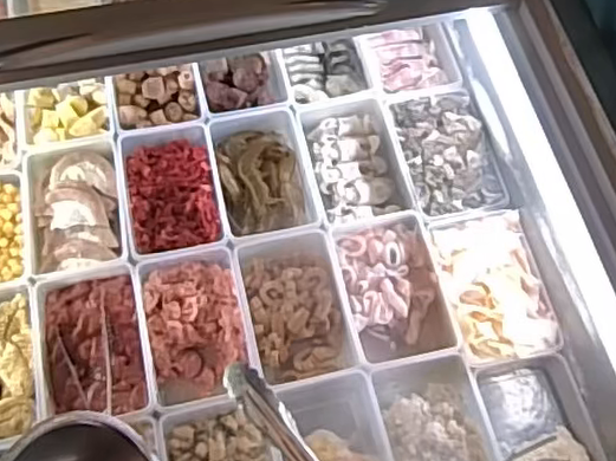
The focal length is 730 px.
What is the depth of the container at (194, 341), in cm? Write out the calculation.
Opposite edges: (183, 260), (208, 396)
True size ~ 17.0 cm
Apparent size = sqrt((208 - 183)**2 + (396 - 260)**2) = 138 px
Distance from the camera = focal length * true size / apparent size = 730 * 17.0 / 138 = 89.9 cm
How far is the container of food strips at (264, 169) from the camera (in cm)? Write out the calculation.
Opposite edges: (247, 118), (274, 231)
True size ~ 15.7 cm
Apparent size = sqrt((274 - 247)**2 + (231 - 118)**2) = 116 px
Distance from the camera = focal length * true size / apparent size = 730 * 15.7 / 116 = 98.8 cm
